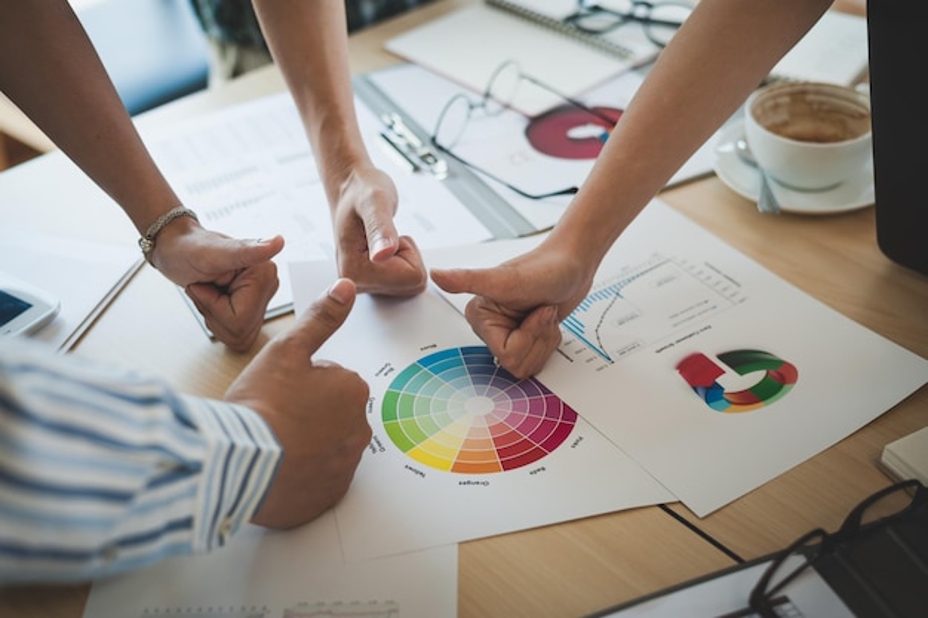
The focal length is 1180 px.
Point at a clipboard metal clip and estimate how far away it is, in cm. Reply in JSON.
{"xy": [412, 147], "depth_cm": 105.5}
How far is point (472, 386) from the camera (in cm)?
83.3
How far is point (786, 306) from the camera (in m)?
0.886
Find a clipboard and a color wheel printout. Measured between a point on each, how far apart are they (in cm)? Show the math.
Clipboard: pixel (442, 166), depth ≈ 103.6 cm
Color wheel printout: pixel (460, 437), depth ≈ 80.1 cm
Gap in the image plane ≈ 21.2 cm
Depth gap = 103.6 − 80.1 = 23.5 cm
Total distance = √(gap in the image plane² + depth gap²) = √(21.2² + 23.5²) = 31.6 cm
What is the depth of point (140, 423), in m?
0.677
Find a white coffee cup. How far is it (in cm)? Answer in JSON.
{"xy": [808, 132], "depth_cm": 99.2}
